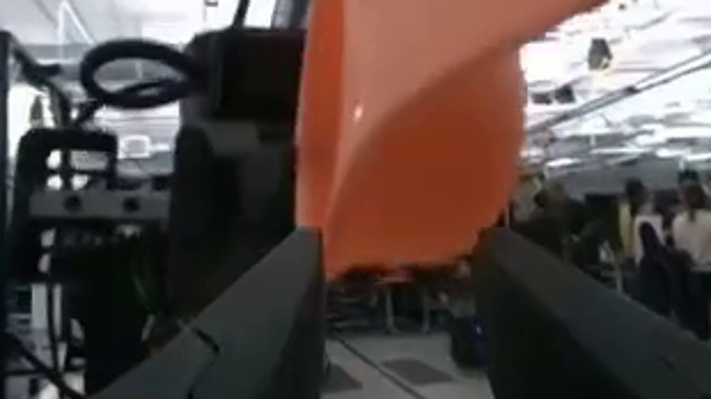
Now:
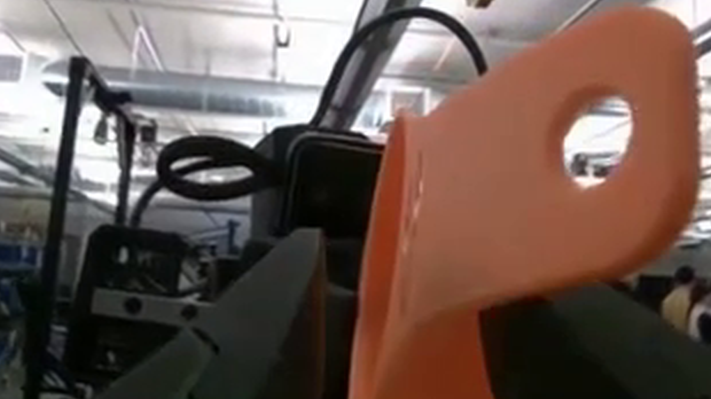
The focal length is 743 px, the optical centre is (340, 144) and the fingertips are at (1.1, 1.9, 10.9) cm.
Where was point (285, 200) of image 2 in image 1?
[213, 87]
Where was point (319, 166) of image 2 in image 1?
[244, 55]
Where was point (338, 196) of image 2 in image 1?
[267, 86]
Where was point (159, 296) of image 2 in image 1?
[99, 191]
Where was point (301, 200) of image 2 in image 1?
[230, 88]
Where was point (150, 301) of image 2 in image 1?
[90, 197]
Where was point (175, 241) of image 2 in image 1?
[107, 140]
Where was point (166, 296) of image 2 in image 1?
[106, 190]
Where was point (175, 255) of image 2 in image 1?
[109, 151]
